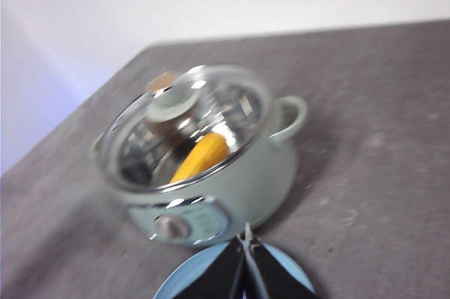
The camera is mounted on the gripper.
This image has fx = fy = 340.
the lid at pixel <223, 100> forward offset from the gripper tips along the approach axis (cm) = 39.6
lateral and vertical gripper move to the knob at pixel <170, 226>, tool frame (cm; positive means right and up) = [-8.4, -11.6]
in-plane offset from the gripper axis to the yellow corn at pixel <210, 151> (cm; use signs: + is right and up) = [-4.7, -6.1]
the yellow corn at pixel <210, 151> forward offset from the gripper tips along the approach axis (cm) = 33.1
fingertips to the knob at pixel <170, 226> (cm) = 26.3
